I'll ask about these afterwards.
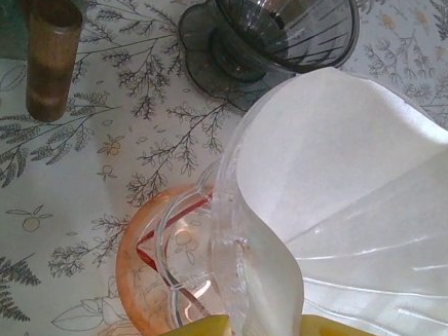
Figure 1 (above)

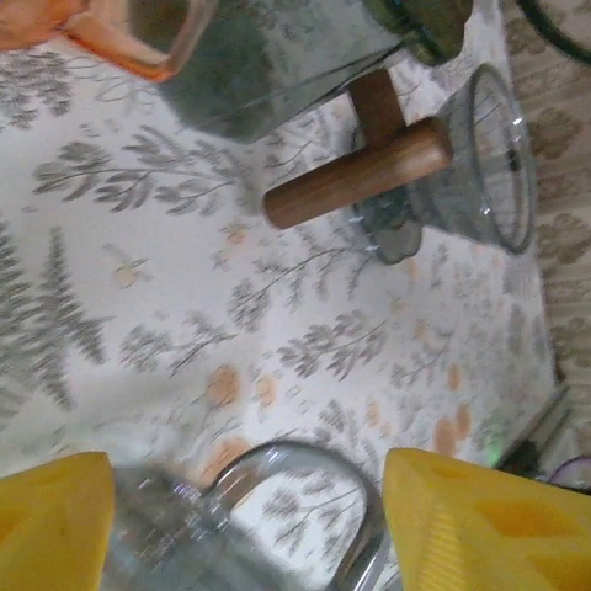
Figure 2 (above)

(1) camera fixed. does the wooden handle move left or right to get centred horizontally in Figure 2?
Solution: left
